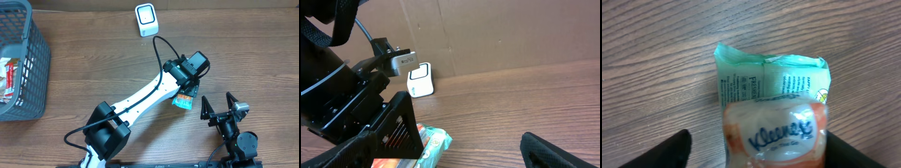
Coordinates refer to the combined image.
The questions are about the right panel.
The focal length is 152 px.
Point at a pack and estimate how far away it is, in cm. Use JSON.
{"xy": [772, 93], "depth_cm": 9.4}
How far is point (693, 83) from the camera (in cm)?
19.3
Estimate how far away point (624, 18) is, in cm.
17.2
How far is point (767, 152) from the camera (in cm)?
7.2
